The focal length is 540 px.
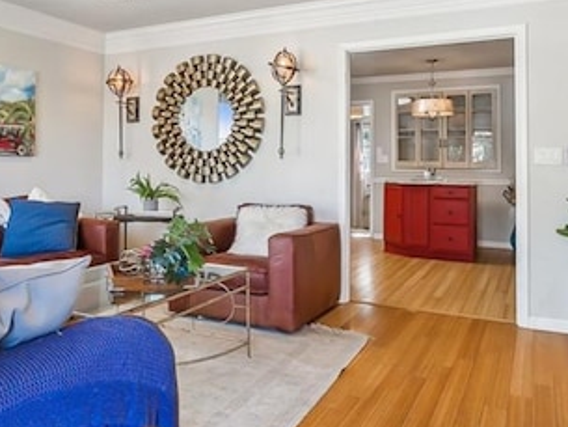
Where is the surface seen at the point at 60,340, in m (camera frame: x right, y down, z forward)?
(-0.51, 0.28, 1.19)

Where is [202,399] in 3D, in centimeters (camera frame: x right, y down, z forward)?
(-40, 87, 257)

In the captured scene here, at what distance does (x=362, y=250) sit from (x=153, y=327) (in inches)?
236

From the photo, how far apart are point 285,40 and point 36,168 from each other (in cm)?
244

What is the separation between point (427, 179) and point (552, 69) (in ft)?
12.7

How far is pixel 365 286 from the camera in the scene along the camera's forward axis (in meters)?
5.20

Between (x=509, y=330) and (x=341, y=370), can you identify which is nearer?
(x=341, y=370)

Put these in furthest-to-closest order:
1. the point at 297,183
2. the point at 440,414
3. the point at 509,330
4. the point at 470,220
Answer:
the point at 470,220 → the point at 297,183 → the point at 509,330 → the point at 440,414

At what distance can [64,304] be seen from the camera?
124 centimetres

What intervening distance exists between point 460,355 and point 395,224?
3.90 metres

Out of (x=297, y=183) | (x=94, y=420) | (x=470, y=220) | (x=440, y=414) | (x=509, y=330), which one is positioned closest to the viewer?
(x=94, y=420)

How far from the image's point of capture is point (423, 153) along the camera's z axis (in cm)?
778

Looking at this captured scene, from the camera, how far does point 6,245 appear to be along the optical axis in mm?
3619

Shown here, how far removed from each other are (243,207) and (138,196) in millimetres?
1204

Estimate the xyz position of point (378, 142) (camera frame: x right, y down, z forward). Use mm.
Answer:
(1371, -1066, 8171)

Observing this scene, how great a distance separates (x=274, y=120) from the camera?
460cm

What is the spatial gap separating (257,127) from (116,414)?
3615 mm

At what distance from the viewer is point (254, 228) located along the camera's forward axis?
4.23 metres

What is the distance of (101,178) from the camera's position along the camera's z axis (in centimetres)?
525

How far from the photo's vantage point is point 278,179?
183 inches

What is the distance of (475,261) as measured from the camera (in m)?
6.59

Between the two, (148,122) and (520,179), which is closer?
(520,179)

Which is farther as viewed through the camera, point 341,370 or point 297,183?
point 297,183
